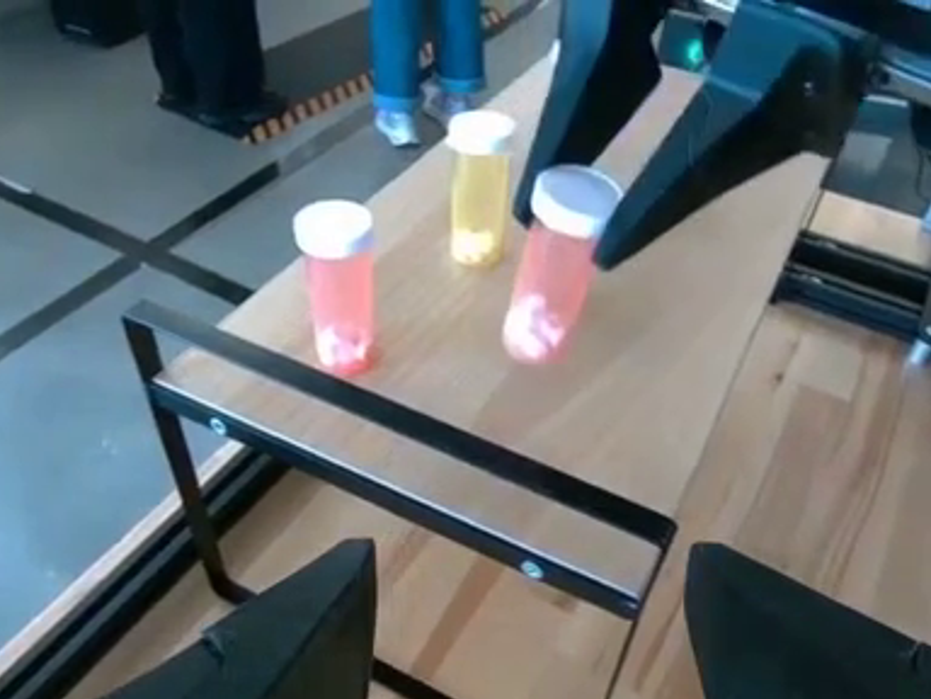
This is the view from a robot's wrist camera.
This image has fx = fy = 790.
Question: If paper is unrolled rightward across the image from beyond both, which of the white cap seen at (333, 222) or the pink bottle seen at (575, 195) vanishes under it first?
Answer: the white cap

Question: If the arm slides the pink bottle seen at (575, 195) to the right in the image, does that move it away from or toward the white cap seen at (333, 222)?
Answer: away from

